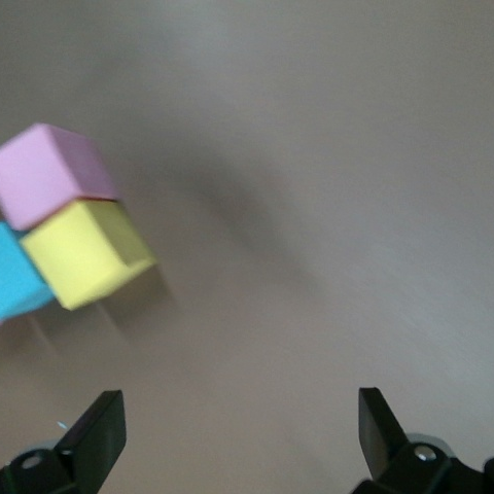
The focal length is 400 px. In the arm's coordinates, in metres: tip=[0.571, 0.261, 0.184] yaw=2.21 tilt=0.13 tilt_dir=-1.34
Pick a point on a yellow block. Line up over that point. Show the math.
Yellow block: pixel (86, 253)
Where the gripper would land: (280, 302)
Error right in the image ≈ -0.142 m
Error up in the image ≈ 0.049 m
Image right, in the arm's axes = (cos(yaw), sin(yaw)) = (cos(2.21), sin(2.21)) = (-0.597, 0.803)
Image up, in the arm's axes = (-sin(yaw), cos(yaw)) = (-0.803, -0.597)
Move = error right × image right + error up × image up = -0.142 × (-0.597, 0.803) + 0.049 × (-0.803, -0.597) = (0.045, -0.143) m
New position = tip + move = (0.571, 0.261) + (0.045, -0.143) = (0.616, 0.118) m
Distance to move = √(0.045² + (-0.143)²) = 0.150 m
Lined up already (within 0.02 m)? 0.150 ≥ 0.02, so no
